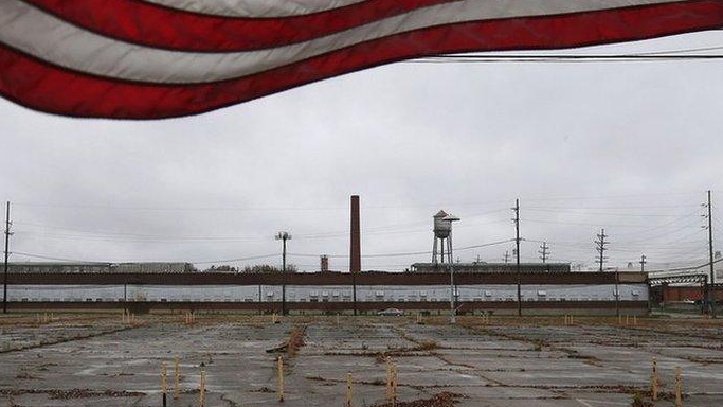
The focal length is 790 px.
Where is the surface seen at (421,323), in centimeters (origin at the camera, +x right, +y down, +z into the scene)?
(467, 929, 6172)

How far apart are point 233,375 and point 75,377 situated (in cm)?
449

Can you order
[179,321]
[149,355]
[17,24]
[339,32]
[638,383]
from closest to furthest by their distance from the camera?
[17,24] → [339,32] → [638,383] → [149,355] → [179,321]

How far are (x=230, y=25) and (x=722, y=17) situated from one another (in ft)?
10.6

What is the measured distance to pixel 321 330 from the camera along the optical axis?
51.4m

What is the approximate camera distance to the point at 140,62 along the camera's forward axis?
5276mm

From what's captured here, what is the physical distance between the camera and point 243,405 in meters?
17.6

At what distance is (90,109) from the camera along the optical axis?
16.9ft

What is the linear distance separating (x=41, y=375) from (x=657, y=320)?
6317 centimetres

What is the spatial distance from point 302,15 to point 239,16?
44 centimetres

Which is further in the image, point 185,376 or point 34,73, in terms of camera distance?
point 185,376

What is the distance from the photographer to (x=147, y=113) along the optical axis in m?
5.33

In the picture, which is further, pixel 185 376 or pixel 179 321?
pixel 179 321

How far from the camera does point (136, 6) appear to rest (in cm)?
519

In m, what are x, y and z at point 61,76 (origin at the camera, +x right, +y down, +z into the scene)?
(-1.90, -0.80, 5.04)

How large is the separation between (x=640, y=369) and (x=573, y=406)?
977 centimetres

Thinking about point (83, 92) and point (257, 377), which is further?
point (257, 377)

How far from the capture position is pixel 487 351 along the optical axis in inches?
1324

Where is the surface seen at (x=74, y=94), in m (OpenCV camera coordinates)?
(-1.85, -0.70, 5.10)

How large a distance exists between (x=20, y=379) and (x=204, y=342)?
54.7ft

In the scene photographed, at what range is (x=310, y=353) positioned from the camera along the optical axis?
31700 millimetres

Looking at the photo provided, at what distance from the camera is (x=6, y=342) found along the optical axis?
36639mm

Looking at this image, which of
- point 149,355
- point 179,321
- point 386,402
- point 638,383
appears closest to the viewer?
point 386,402
